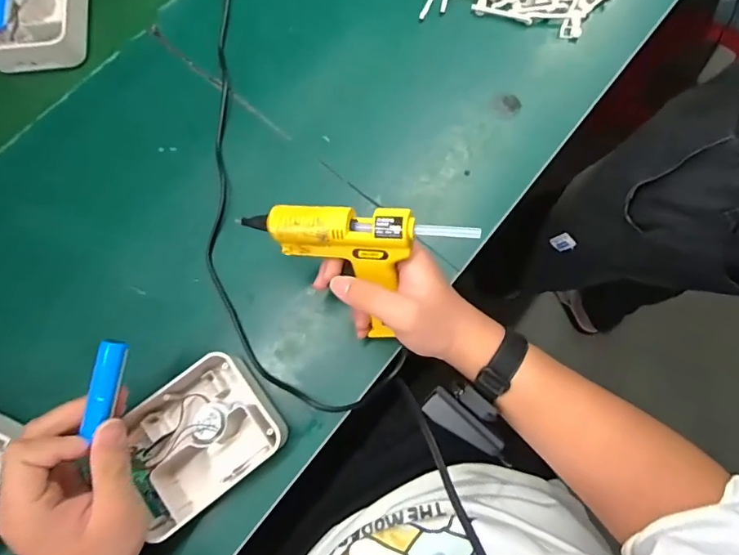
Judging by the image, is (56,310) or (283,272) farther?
(56,310)

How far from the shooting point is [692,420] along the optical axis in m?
1.150

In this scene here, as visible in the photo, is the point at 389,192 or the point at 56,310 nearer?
the point at 389,192

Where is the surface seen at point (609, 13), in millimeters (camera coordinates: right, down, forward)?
(280, -308, 533)

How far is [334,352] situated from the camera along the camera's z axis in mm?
467

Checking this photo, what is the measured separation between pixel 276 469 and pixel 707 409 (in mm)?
1161

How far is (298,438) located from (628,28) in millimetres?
569

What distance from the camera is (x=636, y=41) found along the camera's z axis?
526 mm

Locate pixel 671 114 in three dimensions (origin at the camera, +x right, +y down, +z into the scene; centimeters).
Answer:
(32.0, -17.3, 48.5)

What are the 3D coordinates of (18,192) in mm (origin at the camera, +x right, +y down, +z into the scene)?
(-394, -96, 562)

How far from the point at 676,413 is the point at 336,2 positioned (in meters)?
1.194

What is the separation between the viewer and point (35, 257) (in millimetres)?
625

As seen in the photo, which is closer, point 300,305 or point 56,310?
point 300,305

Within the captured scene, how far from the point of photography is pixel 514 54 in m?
0.528

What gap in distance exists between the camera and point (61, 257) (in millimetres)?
654

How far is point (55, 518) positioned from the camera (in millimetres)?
337

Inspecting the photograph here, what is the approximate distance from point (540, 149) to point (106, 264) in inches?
23.90

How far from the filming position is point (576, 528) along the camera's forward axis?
43.6 cm

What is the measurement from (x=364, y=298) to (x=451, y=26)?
0.360 metres

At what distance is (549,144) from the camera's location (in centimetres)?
49.8

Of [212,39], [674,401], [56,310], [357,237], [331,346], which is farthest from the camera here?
[674,401]

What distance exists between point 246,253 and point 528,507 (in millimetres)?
365

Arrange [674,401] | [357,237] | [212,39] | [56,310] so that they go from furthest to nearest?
[674,401], [56,310], [212,39], [357,237]
